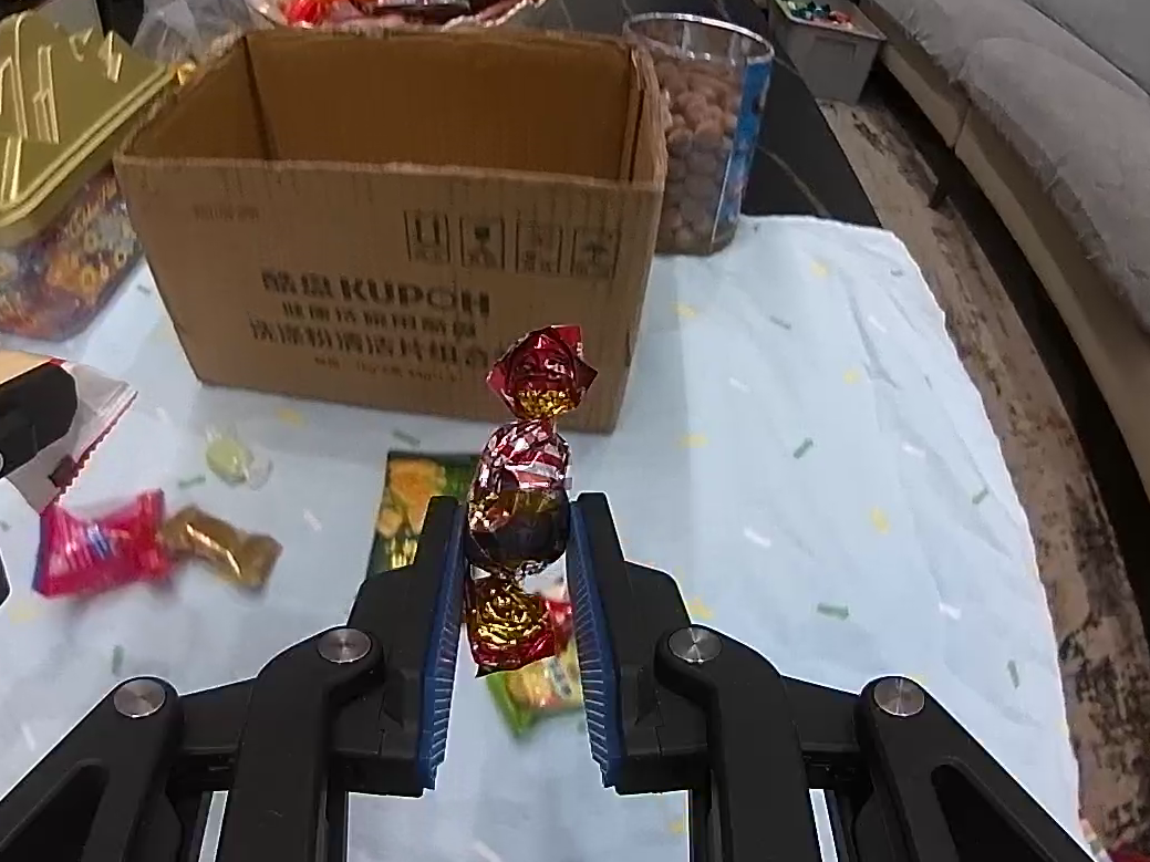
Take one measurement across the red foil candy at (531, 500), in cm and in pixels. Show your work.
Real span ≈ 1.6 cm
Endpoints: (470, 493), (567, 505)
Span in the image = √((567 - 470)² + (505 - 493)²) = 98 px
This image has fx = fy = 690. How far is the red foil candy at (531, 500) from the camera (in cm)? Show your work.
Depth = focal length · real span / span in the image = 690 · 1.6 / 98 = 11.3 cm
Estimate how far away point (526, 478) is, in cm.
11.0
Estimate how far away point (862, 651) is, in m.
0.249
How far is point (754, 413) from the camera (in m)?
0.348
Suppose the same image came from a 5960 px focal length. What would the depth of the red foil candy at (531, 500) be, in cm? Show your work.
Depth = focal length · real span / span in the image = 5960 · 1.6 / 98 = 97.3 cm
